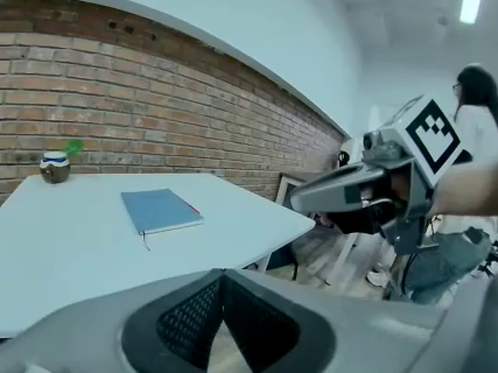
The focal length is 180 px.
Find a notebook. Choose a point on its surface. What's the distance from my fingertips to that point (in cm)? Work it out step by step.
Where the fingertips would meet: at (236, 264), depth ≈ 11.0 cm
Notebook: at (162, 210), depth ≈ 41.0 cm
Forward = object depth - fingertip depth = 41.0 - 11.0 = 30.0 cm
Right of the fingertips ≈ -15.6 cm
Down from the fingertips ≈ 1.3 cm
Straight-line distance = √(forward² + right² + down²) = √(30.0² + (-15.6)² + 1.3²) = 33.8 cm
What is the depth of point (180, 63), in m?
0.775
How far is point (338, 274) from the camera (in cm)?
137.6
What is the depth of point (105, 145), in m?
0.683
